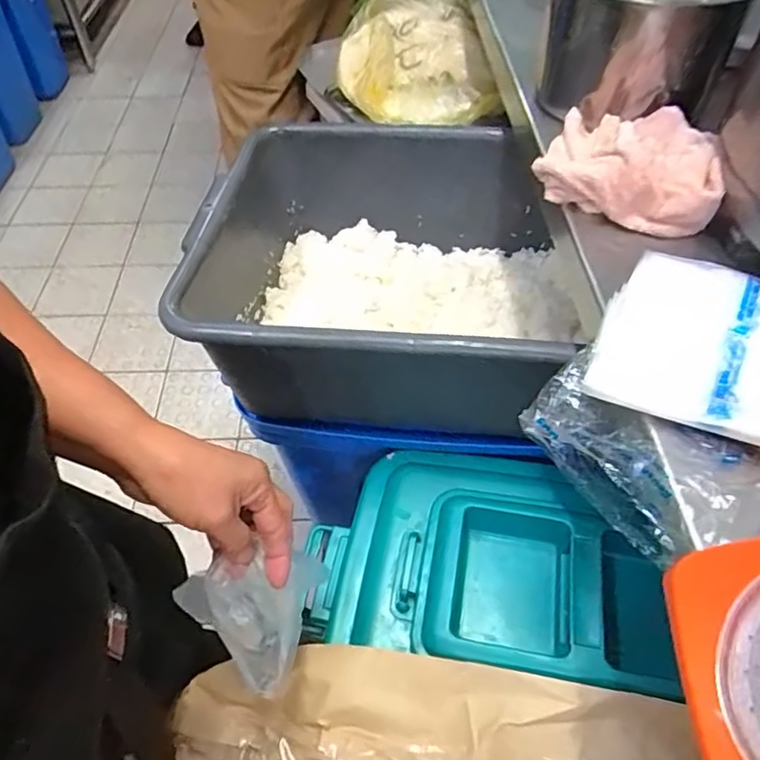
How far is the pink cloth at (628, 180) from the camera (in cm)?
50.0
